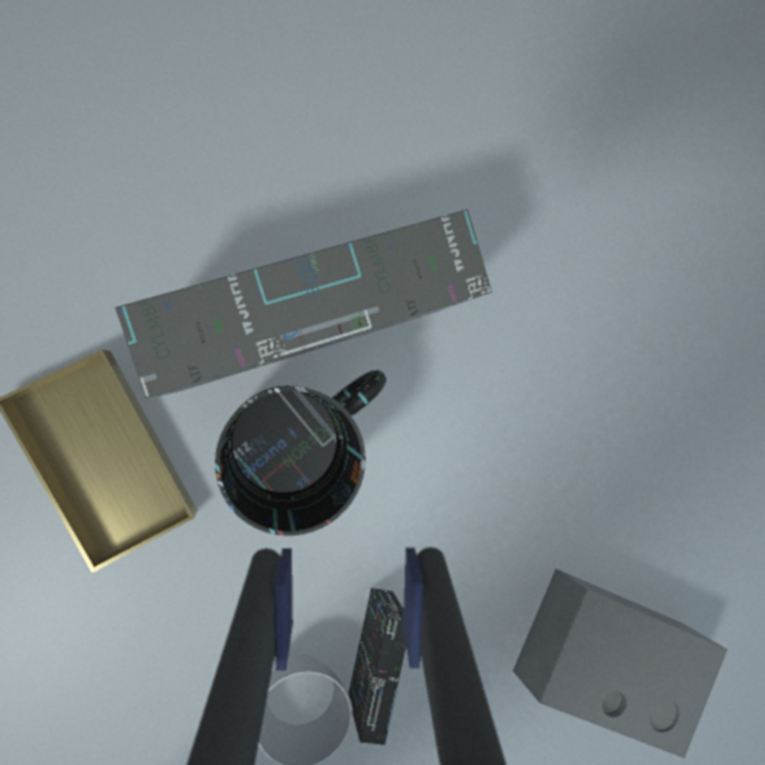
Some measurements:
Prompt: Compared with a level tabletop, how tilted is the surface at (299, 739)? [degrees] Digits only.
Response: 77

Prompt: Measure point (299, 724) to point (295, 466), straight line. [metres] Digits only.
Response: 0.17

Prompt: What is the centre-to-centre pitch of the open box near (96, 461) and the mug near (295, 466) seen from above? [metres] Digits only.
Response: 0.11

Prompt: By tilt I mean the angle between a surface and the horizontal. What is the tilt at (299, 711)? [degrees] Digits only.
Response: 0

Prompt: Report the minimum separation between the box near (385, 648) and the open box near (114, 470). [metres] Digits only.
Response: 0.13

